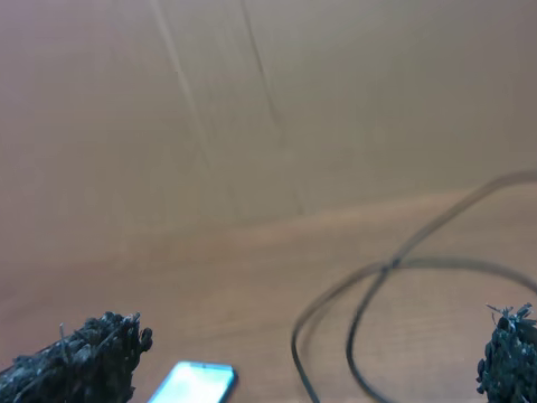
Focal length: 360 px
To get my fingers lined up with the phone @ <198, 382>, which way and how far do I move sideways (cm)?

11.5 cm to the left

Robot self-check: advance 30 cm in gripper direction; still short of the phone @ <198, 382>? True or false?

false

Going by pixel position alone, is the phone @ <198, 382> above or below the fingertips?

below

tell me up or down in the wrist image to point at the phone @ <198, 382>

down

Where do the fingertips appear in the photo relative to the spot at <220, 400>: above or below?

above

